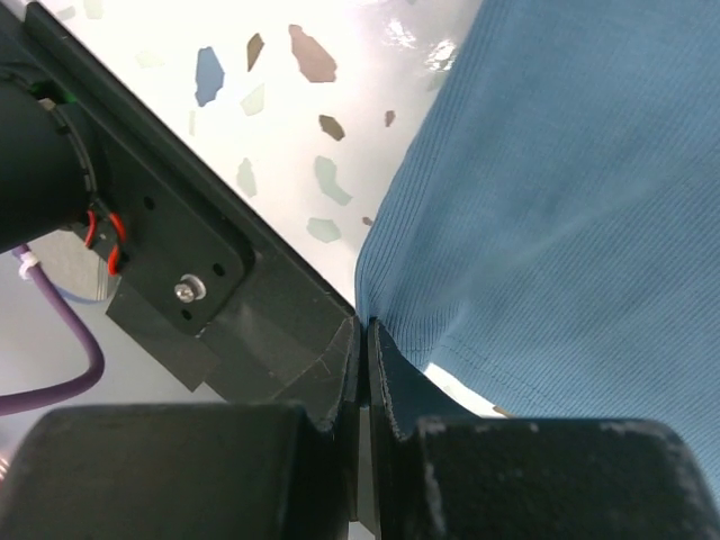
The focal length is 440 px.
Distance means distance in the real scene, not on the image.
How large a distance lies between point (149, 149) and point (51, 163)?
0.04 metres

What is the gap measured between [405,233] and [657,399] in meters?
0.10

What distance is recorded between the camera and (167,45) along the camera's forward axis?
0.520 feet

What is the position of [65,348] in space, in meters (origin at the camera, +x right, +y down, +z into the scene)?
(-0.210, 0.049, 0.303)

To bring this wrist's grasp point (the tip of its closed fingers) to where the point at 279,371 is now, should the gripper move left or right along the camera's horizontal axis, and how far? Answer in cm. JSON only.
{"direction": "left", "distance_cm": 4.3}

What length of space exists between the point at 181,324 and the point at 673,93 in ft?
0.70

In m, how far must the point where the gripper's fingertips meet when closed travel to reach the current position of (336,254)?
0.04

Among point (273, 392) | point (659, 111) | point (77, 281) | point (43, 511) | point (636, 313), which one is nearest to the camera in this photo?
point (43, 511)

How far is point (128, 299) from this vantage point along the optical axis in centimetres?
23.7

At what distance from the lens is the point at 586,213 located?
0.13 metres

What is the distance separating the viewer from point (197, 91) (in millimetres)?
163

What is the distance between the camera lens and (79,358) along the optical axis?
0.987 ft

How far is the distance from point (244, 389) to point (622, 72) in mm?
213

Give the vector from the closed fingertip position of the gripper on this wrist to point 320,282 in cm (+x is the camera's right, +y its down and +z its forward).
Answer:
(-1.9, -1.5, 3.6)

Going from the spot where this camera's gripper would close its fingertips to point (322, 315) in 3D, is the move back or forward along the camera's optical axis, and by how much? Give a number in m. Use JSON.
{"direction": "forward", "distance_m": 0.042}

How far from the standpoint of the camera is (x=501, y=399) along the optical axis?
17.1 centimetres

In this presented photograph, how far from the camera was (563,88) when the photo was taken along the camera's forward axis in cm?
11.7

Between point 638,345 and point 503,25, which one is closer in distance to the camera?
point 503,25

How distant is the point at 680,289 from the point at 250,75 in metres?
0.15

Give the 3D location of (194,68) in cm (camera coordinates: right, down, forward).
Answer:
(-6.3, -7.6, 15.9)

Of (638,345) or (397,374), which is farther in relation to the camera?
(638,345)

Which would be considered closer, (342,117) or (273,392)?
(342,117)

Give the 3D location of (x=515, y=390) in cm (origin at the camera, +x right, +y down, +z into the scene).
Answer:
(5.5, 4.3, 16.6)

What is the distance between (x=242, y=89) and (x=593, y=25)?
0.365 feet

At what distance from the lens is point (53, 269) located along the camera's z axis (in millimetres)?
251

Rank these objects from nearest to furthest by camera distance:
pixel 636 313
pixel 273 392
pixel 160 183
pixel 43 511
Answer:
pixel 43 511 < pixel 636 313 < pixel 160 183 < pixel 273 392

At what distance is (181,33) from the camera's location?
154 millimetres
